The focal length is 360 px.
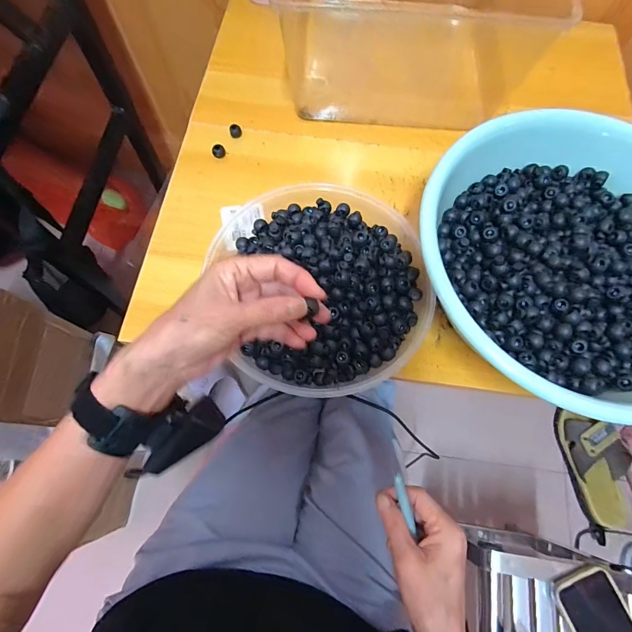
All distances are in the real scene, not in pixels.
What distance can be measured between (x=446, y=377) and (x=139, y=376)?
28.7 centimetres

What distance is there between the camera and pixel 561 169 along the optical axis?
1.312ft

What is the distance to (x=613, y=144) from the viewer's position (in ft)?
1.21

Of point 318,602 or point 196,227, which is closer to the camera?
point 318,602

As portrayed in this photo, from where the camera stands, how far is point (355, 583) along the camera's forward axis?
0.38m

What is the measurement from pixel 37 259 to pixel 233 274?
1.642ft

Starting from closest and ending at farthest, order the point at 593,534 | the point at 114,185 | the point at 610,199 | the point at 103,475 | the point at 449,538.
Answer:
1. the point at 103,475
2. the point at 449,538
3. the point at 610,199
4. the point at 593,534
5. the point at 114,185

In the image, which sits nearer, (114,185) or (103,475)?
(103,475)

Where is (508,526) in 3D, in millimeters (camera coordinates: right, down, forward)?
(408, 446, 759)

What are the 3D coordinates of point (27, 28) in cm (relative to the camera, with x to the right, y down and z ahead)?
(-40.9, -40.8, 50.9)

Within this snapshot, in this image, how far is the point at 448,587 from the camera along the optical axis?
0.28 metres

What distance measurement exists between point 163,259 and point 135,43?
1.914 ft

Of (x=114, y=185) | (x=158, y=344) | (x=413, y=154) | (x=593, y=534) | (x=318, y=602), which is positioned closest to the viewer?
(x=158, y=344)

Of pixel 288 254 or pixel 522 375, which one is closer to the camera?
pixel 522 375

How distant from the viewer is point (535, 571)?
1.588ft

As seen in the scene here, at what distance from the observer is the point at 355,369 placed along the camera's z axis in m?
0.34

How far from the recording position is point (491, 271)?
0.35 m

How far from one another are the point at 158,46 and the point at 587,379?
0.88 metres

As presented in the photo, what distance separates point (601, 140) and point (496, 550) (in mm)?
520

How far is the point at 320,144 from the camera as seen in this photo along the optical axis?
1.543ft

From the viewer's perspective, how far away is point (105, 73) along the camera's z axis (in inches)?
27.02

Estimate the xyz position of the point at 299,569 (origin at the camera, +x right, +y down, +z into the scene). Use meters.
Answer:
(-0.017, 0.271, 0.384)

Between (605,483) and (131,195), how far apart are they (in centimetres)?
134.5
